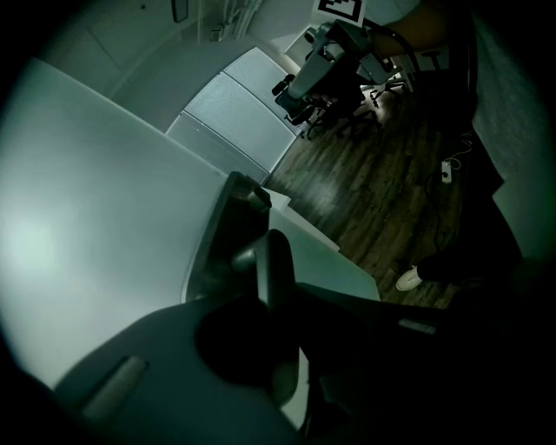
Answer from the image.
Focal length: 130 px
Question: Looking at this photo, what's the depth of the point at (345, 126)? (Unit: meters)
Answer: 1.470 meters.

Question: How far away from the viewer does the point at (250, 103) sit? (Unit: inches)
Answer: 80.5 inches.

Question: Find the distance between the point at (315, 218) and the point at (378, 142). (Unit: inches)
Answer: 44.5 inches.

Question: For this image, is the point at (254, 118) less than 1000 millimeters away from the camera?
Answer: No.

